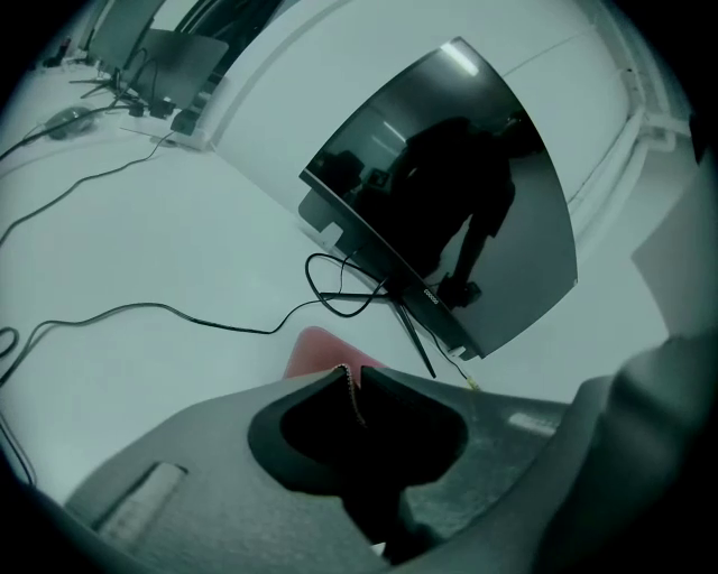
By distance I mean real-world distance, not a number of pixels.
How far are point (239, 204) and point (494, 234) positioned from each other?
453mm

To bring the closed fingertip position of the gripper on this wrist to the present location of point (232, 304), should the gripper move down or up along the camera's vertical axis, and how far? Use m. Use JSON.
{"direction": "up", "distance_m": 0.033}

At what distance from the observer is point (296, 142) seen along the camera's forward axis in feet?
1.118

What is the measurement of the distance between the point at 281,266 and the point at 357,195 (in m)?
0.155

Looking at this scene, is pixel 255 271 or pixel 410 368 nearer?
pixel 255 271

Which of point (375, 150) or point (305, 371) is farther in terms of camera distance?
point (375, 150)

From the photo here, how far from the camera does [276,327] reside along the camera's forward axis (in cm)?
17.2

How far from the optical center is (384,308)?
1.279 ft

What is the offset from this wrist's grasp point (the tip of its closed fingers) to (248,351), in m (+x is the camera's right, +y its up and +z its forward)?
(-0.107, -0.008, 0.024)

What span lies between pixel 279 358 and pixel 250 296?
76 mm

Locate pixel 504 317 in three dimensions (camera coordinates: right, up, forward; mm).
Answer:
(357, -81, 332)

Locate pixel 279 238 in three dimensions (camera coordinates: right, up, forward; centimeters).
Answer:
(-13.6, 8.2, 28.0)

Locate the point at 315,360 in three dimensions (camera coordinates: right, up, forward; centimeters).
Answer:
(-4.6, -8.6, 17.9)

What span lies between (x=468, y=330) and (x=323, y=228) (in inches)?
16.28

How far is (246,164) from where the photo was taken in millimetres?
359

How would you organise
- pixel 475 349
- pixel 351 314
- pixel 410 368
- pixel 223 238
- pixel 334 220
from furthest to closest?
1. pixel 475 349
2. pixel 334 220
3. pixel 410 368
4. pixel 351 314
5. pixel 223 238

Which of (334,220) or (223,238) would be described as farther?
(334,220)

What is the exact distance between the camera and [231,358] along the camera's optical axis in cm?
11.9

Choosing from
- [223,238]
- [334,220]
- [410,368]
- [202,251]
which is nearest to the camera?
[202,251]

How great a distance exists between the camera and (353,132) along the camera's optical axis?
19.1 centimetres

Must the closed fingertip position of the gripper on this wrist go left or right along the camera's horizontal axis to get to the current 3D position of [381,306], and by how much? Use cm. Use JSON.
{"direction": "right", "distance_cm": 5.1}

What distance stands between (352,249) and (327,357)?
0.844 ft

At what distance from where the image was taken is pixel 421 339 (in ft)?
1.457

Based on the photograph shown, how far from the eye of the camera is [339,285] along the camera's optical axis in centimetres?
31.5

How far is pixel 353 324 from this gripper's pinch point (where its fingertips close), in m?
0.164

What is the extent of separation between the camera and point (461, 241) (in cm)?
25.6

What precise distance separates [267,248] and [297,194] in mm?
230
